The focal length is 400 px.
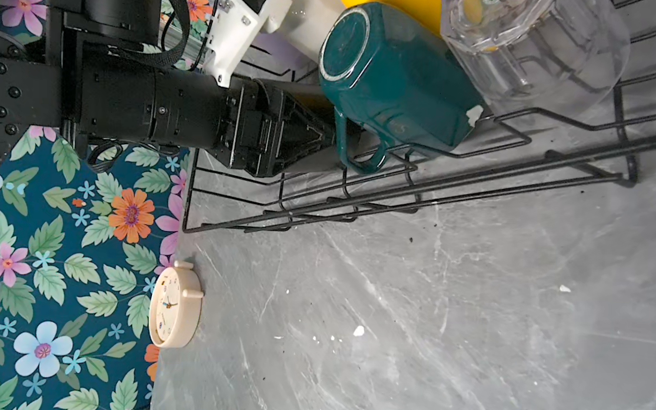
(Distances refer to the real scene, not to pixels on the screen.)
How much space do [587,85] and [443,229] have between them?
0.455 ft

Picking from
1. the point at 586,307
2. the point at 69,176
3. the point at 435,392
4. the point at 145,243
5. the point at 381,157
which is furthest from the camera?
the point at 145,243

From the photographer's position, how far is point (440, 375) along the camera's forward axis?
32.0cm

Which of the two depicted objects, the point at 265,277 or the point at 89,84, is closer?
the point at 89,84

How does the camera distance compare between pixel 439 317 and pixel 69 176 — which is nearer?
pixel 439 317

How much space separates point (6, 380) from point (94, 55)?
63.0 cm

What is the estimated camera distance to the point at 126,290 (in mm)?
750

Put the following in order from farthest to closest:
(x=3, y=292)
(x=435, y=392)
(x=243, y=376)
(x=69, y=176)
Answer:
1. (x=69, y=176)
2. (x=3, y=292)
3. (x=243, y=376)
4. (x=435, y=392)

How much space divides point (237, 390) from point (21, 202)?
0.505 m

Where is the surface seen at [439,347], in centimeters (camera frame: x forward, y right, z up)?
(32.7, 8.7, -10.7)

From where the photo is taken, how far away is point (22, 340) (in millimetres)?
620

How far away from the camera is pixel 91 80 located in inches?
9.92

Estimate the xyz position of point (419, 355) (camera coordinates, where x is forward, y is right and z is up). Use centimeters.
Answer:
(33.7, 7.4, -11.7)

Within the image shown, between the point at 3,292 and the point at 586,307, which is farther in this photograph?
the point at 3,292

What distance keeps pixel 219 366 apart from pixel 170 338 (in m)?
0.113

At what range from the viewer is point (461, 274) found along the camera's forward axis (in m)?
0.328

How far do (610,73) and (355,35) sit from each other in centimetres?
15.2

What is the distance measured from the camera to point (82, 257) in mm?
701

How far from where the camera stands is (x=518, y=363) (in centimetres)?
28.5

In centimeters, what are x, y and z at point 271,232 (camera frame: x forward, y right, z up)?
(52.6, -7.7, -3.5)

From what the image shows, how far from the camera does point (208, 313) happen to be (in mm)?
596

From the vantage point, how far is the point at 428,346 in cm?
33.4

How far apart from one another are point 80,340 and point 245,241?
1.319ft
